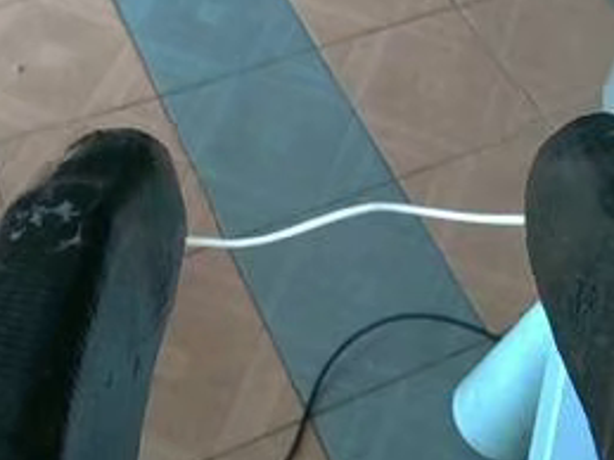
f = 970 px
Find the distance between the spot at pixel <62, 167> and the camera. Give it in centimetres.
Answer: 8.3 cm
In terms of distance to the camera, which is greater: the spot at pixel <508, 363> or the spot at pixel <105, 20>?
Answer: the spot at pixel <105, 20>
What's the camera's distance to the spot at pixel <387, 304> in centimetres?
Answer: 94.1 cm
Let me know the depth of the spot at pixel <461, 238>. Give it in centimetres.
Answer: 97.8 cm
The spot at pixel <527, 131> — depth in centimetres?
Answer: 104.1 cm
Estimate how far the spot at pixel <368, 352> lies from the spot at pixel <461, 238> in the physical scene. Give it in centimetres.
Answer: 15.6 cm
